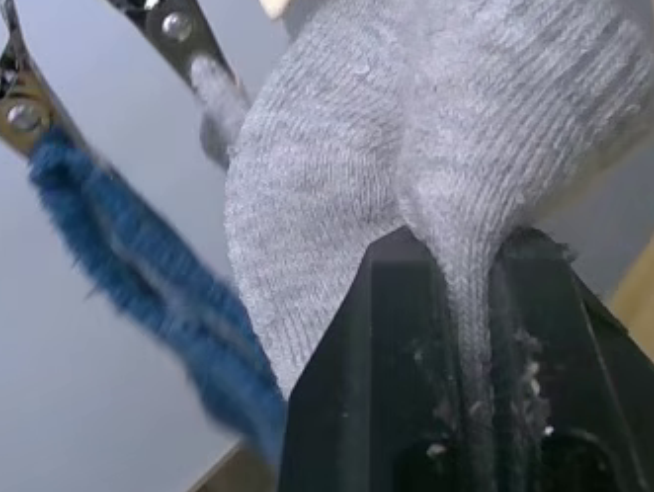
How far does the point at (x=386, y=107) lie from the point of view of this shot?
That's 10.5 cm.

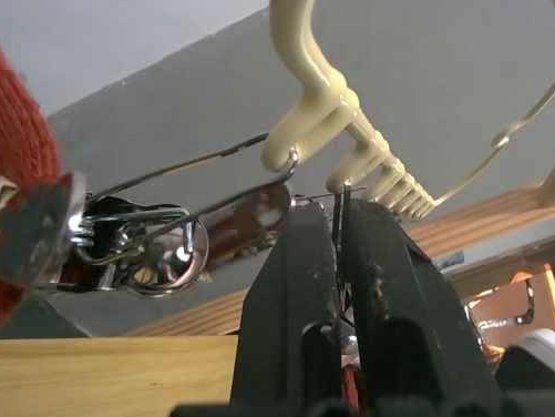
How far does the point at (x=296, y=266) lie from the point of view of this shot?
That's 7.5 cm.

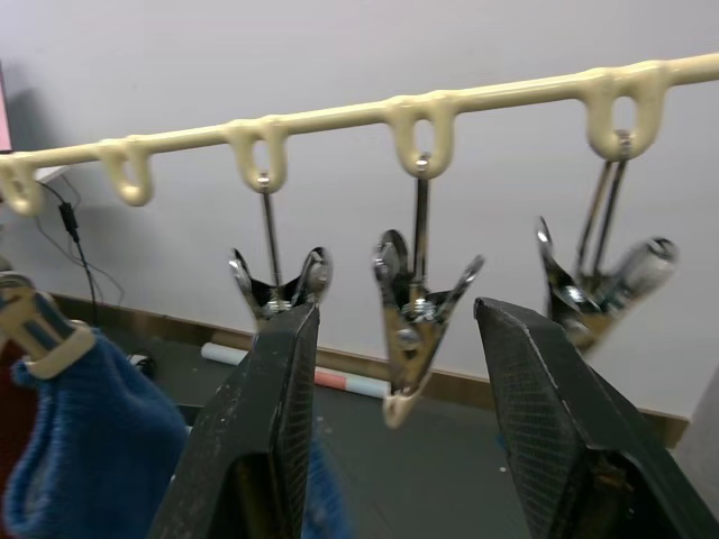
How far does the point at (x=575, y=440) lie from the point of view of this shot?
That's 6.1 cm.

